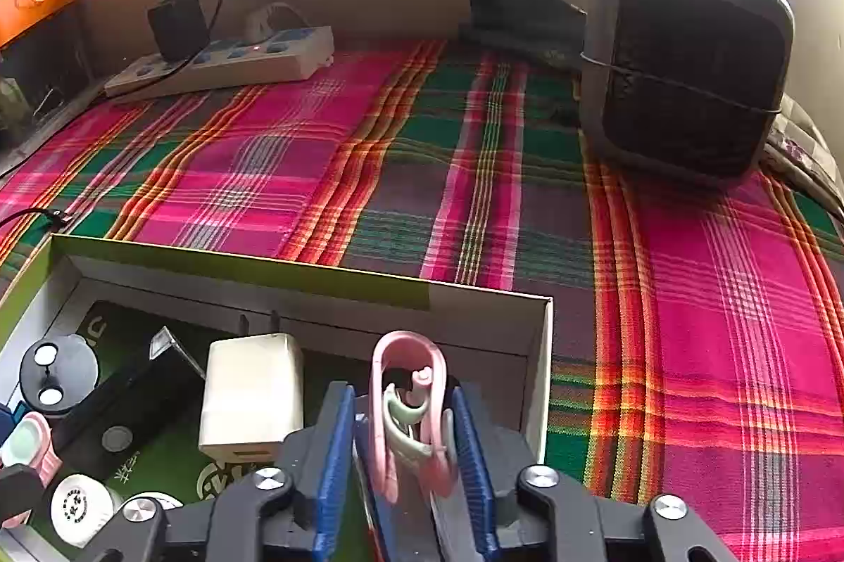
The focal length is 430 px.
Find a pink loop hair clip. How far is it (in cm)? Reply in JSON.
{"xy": [427, 451], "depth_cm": 10.8}
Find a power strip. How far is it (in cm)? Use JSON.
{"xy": [290, 54], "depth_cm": 31.2}
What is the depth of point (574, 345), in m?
0.156
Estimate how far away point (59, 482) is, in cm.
11.4
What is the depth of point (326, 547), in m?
0.067
